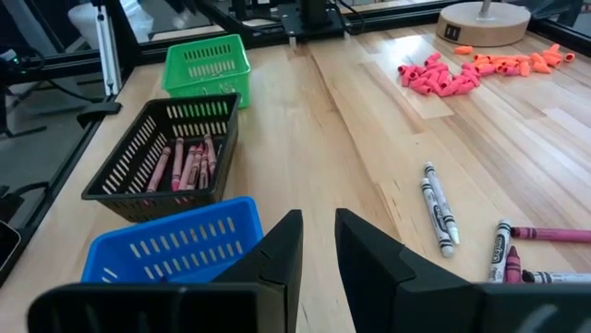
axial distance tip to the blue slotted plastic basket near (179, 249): 9.1 cm
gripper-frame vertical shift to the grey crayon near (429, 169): Down 4.9 cm
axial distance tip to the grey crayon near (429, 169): 17.9 cm
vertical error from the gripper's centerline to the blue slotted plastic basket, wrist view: Down 7.8 cm
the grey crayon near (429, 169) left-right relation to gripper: Right
